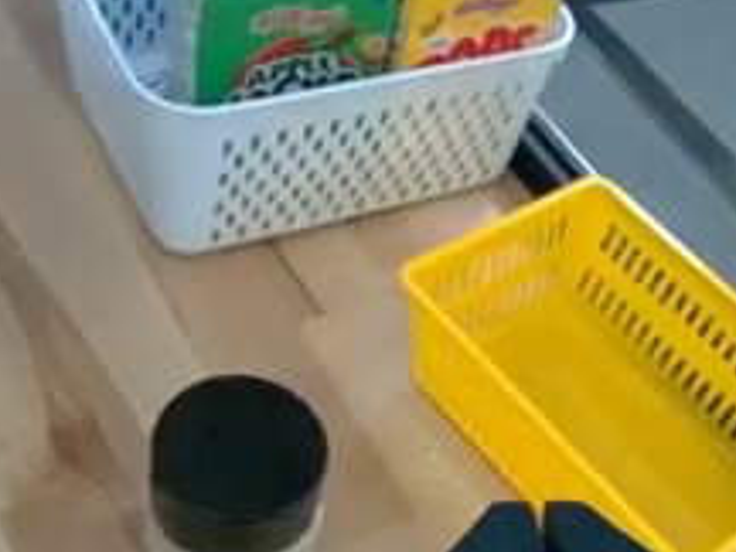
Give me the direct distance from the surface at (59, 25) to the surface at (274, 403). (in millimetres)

~333 mm

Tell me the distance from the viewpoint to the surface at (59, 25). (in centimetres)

~55.8 cm

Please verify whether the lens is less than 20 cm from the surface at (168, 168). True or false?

false

